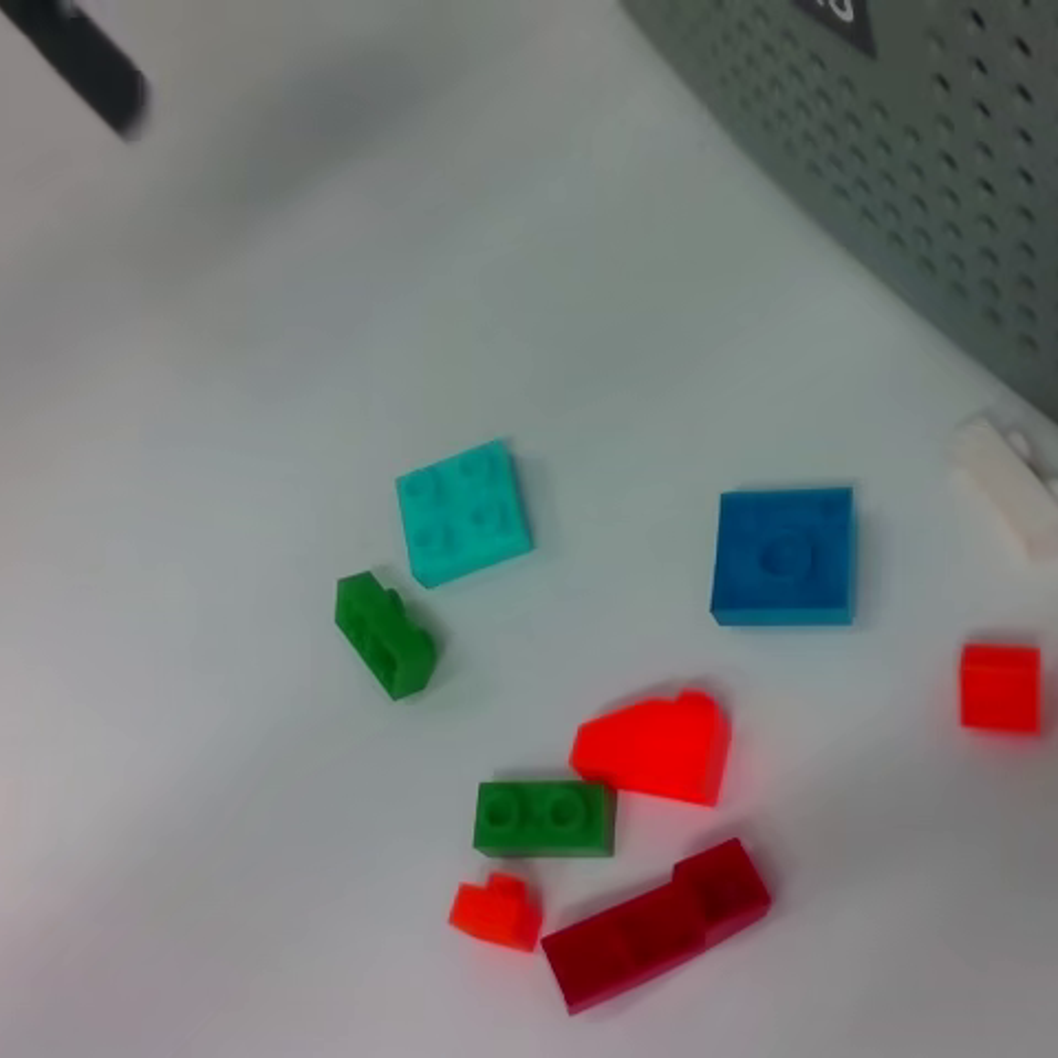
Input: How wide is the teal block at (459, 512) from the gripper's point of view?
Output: I'd put it at 3.3 centimetres.
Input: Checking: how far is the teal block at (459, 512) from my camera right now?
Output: About 35.2 centimetres.
